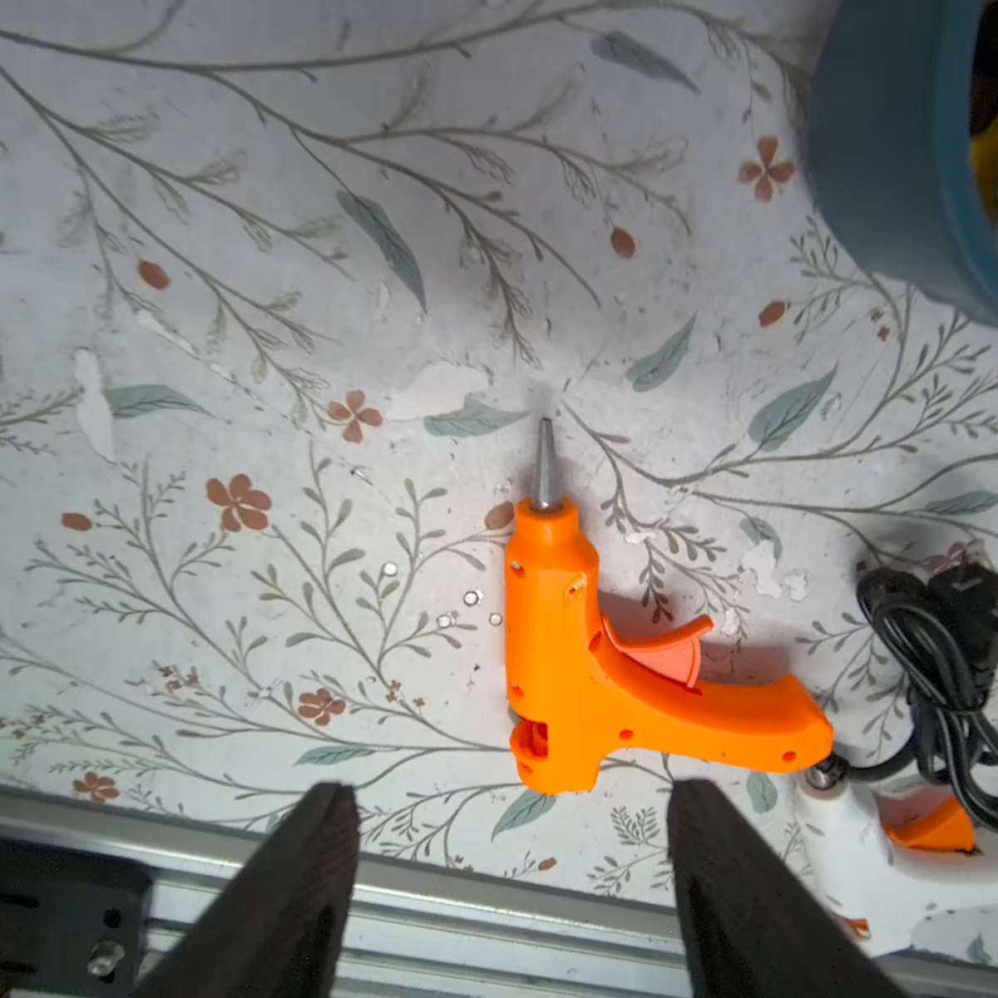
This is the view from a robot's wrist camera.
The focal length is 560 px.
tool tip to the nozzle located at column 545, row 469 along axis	9.6 centimeters.
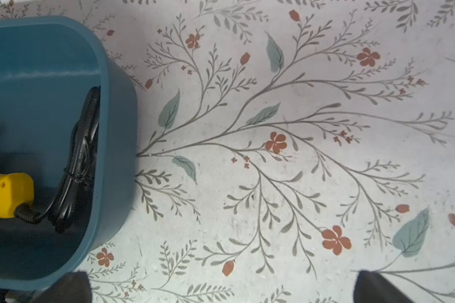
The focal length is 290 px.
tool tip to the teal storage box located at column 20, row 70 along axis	20.4 centimeters.
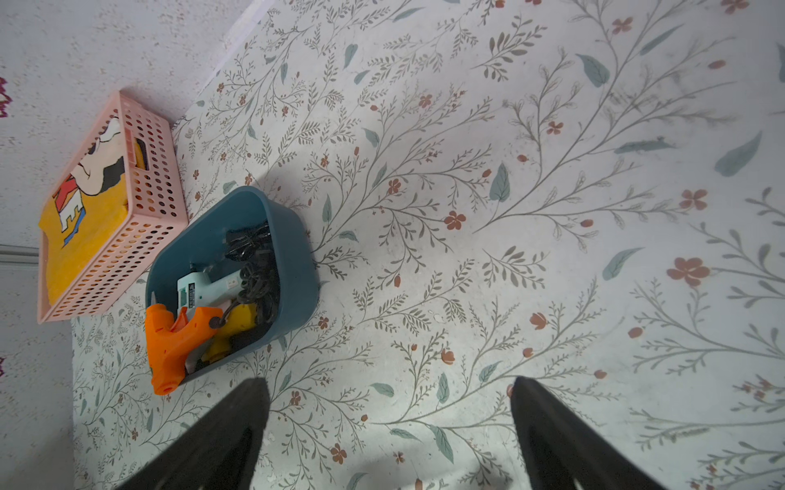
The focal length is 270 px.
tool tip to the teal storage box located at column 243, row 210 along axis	25.9 centimeters.
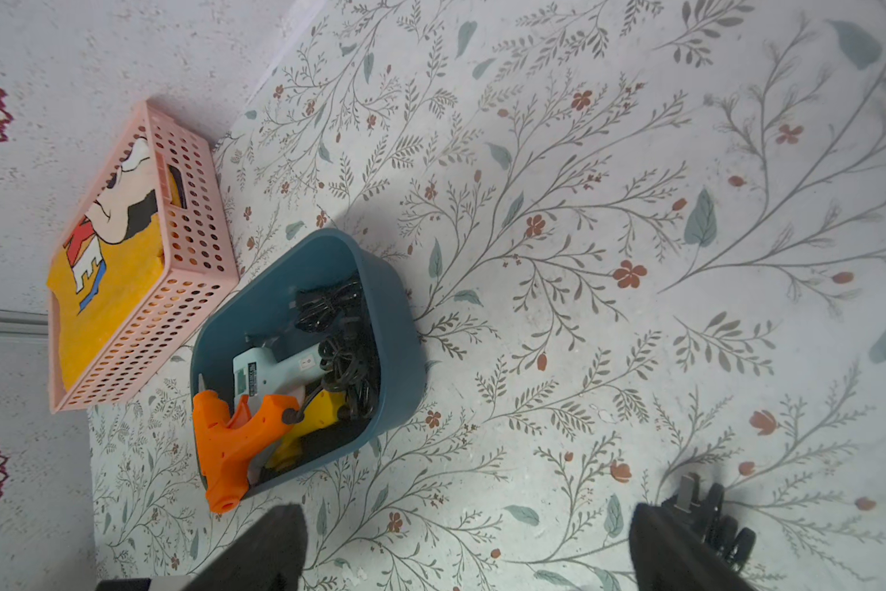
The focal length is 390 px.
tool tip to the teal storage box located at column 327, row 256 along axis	26.4 centimeters.
